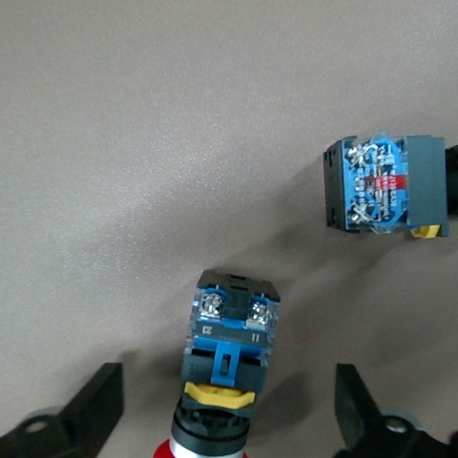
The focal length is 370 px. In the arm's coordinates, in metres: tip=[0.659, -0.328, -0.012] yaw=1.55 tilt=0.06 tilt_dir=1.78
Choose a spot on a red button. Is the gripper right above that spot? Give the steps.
Red button: at (227, 335)
Spot straight below the gripper: (229, 373)
Error right in the picture ≈ 0.000 m
Error up in the picture ≈ 0.031 m
Picture right, in the arm's axes = (cos(yaw), sin(yaw)) = (cos(1.55), sin(1.55)) = (0.021, 1.000)
Picture up, in the arm's axes = (-sin(yaw), cos(yaw)) = (-1.000, 0.021)
Move = error right × picture right + error up × picture up = 0.000 × (0.021, 1.000) + 0.031 × (-1.000, 0.021) = (-0.031, 0.001) m
Goal = tip + move = (0.659, -0.328) + (-0.031, 0.001) = (0.628, -0.327) m
Length of the move = √((-0.031)² + 0.001²) = 0.031 m
Lined up (within 0.02 m)? 0.031 ≥ 0.02, so no
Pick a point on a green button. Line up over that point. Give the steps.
Green button: at (402, 181)
Spot straight below the gripper: (229, 373)
Error right in the picture ≈ 0.064 m
Error up in the picture ≈ 0.082 m
Picture right, in the arm's axes = (cos(yaw), sin(yaw)) = (cos(1.55), sin(1.55)) = (0.021, 1.000)
Picture up, in the arm's axes = (-sin(yaw), cos(yaw)) = (-1.000, 0.021)
Move = error right × picture right + error up × picture up = 0.064 × (0.021, 1.000) + 0.082 × (-1.000, 0.021) = (-0.081, 0.066) m
Goal = tip + move = (0.659, -0.328) + (-0.081, 0.066) = (0.578, -0.262) m
Length of the move = √((-0.081)² + 0.066²) = 0.104 m
Lined up before moving (within 0.02 m)? 0.104 ≥ 0.02, so no
